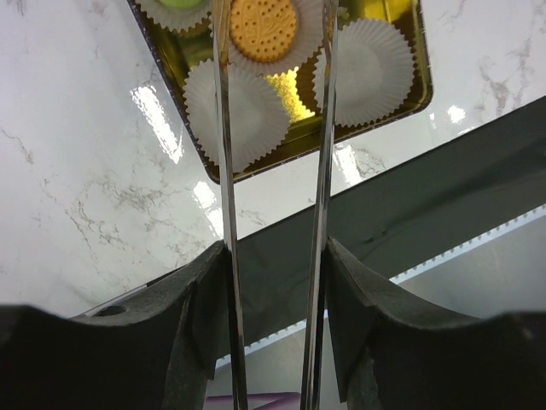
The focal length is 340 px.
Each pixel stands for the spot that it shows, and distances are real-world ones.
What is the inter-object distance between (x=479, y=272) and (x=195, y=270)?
0.375 meters

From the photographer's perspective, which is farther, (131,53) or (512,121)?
(512,121)

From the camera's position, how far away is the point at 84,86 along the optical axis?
0.244m

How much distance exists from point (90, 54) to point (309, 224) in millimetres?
222

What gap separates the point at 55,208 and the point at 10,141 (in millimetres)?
59

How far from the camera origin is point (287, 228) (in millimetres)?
315

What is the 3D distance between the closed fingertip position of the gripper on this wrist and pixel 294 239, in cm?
17.3

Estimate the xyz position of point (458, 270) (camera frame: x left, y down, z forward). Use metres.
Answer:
(-0.201, 0.071, 0.369)

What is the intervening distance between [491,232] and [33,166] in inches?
17.19

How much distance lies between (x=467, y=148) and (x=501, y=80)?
0.064 m

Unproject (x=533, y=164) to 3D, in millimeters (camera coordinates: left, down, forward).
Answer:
(-258, -42, 333)

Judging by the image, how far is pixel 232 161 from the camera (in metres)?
0.255

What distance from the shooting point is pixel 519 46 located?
0.288 meters

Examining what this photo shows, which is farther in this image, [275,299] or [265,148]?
[275,299]

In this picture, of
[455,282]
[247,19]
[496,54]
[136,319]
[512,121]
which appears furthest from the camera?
[455,282]

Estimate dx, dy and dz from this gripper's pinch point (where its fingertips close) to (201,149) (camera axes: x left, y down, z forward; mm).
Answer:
(52, -58, 87)

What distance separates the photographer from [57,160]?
260 mm

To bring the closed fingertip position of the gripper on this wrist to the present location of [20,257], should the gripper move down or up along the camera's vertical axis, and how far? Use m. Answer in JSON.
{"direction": "down", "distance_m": 0.025}

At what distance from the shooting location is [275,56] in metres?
0.240

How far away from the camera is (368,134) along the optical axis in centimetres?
29.5

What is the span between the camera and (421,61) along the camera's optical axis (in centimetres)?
23.4

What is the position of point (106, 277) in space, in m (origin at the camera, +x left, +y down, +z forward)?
(0.158, 0.065, 0.305)

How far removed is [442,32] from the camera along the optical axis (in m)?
0.272

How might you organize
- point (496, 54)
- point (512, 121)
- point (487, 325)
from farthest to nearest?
point (512, 121) > point (496, 54) > point (487, 325)

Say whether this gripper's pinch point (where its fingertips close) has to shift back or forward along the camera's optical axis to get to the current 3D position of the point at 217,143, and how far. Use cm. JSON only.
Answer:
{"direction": "forward", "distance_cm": 9.9}

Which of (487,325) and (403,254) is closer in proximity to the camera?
(487,325)

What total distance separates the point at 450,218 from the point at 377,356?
315 mm
